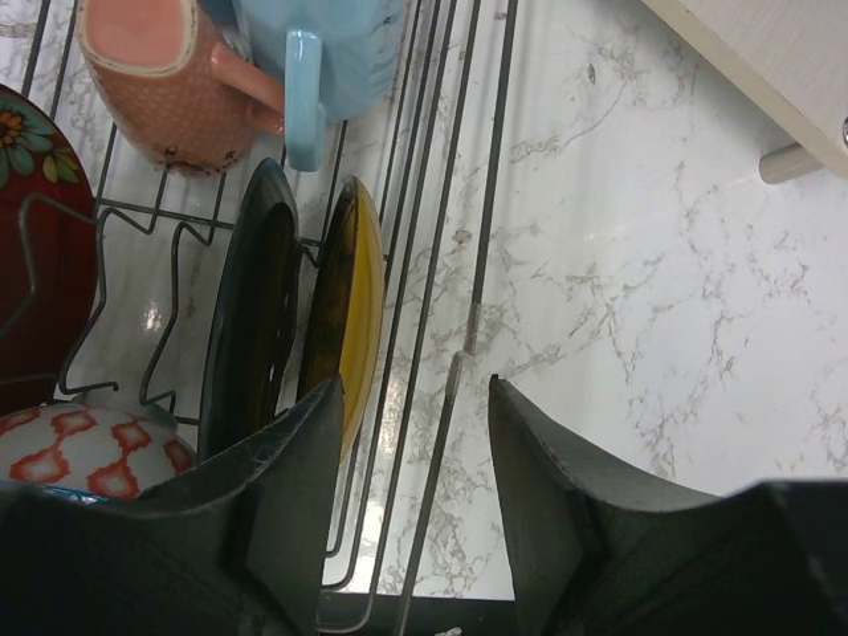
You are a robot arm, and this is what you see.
Prompt: Suppose someone pokes the salmon-pink mug @ (183, 98) so it slides right in the picture; does it go toward the centre or away from the centre of the frame?
Response: Toward the centre.

Prompt: Which side of the light-blue cup @ (331, 49) would I tap, right or left as seen in the image, to move it closer to the salmon-pink mug @ (183, 98)?
Response: Right.

